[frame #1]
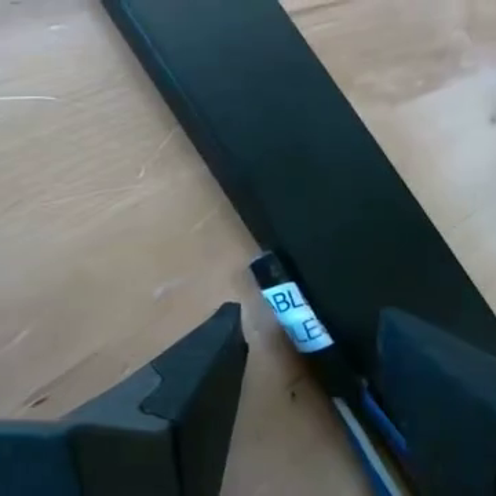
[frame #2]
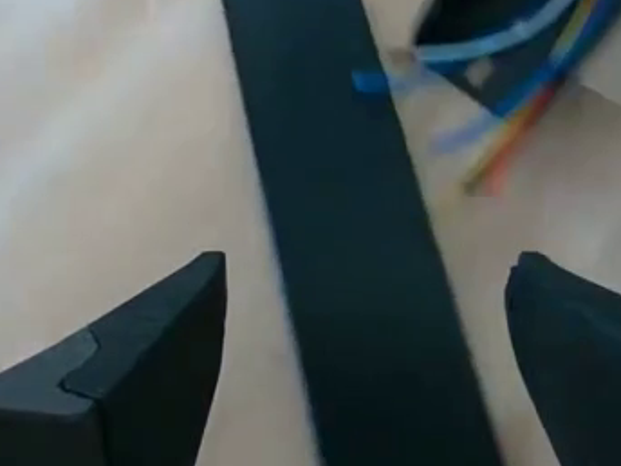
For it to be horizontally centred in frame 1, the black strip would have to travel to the left.
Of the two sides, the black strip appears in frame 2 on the right.
